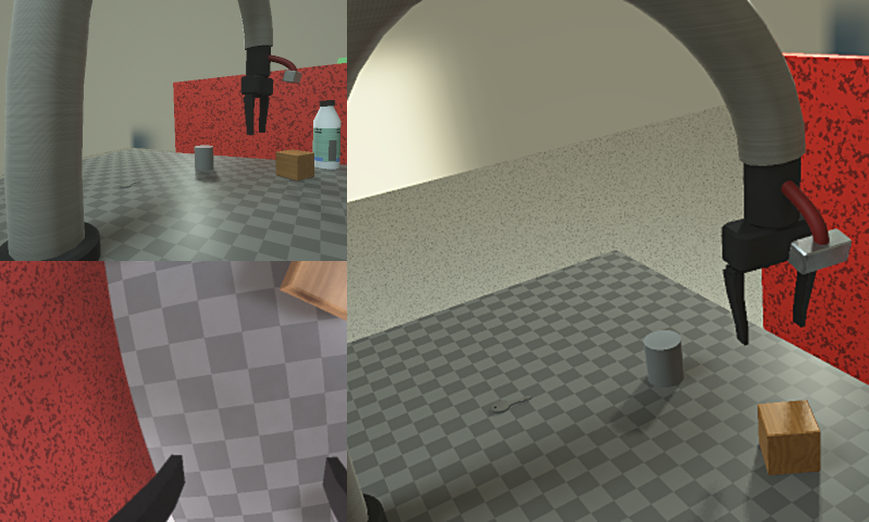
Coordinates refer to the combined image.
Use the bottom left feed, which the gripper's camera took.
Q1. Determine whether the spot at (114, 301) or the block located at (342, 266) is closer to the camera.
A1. block located at (342, 266)

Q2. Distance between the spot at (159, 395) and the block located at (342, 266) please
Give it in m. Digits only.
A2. 0.146

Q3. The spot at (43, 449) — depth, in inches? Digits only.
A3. 21.6

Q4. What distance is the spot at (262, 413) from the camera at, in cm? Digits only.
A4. 19.1

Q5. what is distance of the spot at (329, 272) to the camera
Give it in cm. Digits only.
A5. 11.1

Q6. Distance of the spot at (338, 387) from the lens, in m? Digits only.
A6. 0.170

